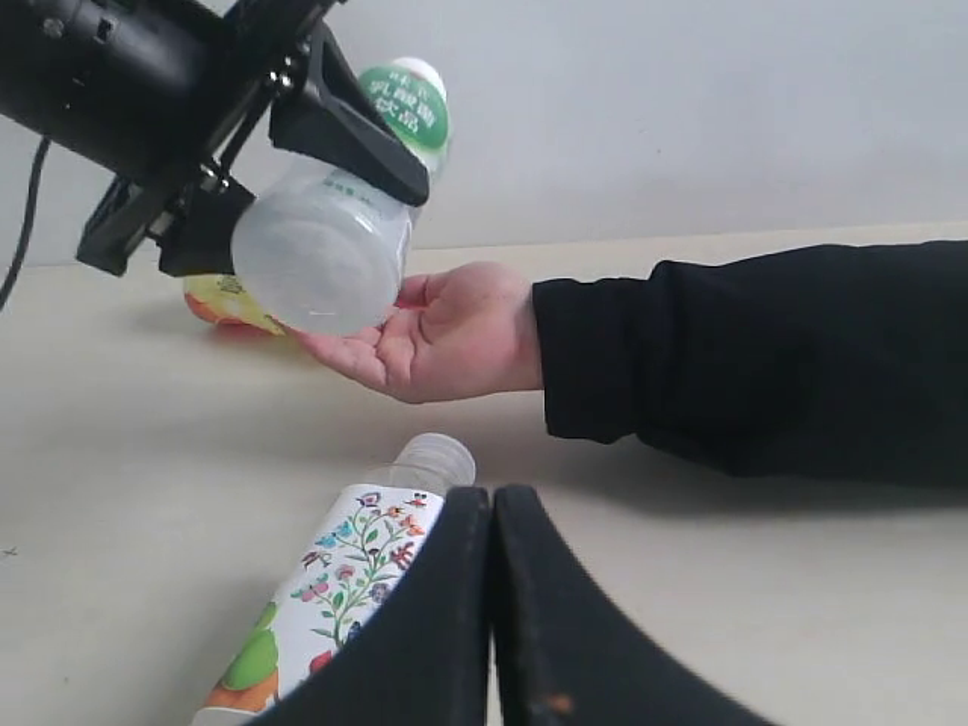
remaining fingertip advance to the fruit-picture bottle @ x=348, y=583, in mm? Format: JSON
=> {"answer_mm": 130}
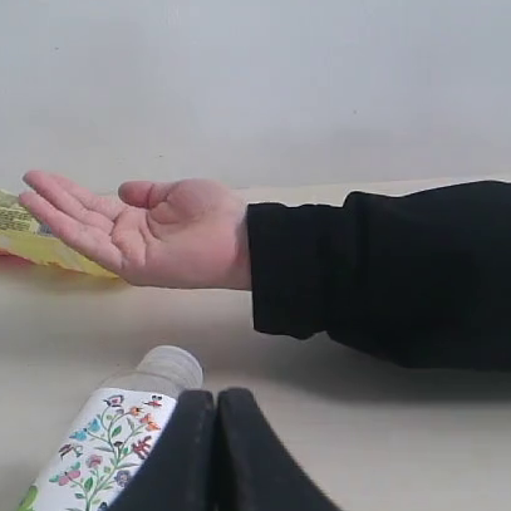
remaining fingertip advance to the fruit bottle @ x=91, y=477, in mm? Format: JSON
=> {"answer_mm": 125}
